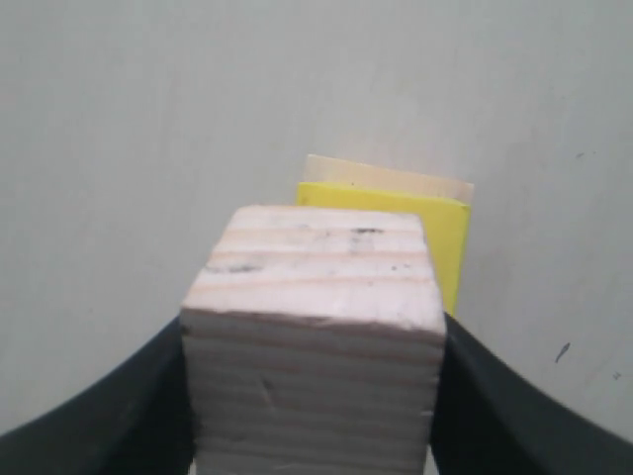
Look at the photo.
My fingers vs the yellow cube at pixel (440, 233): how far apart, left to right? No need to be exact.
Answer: 4 centimetres right.
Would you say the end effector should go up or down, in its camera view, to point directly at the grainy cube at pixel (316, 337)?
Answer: Up.
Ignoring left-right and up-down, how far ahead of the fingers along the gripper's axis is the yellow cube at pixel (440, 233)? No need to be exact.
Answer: 5 centimetres.
